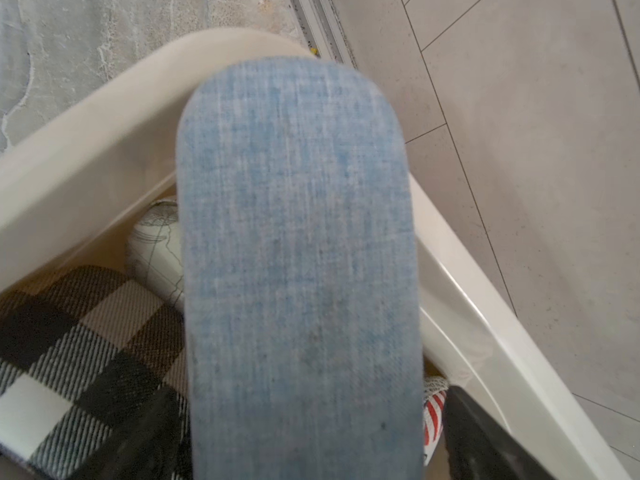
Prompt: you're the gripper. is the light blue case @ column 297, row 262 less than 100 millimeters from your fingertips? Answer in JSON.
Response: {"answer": true}

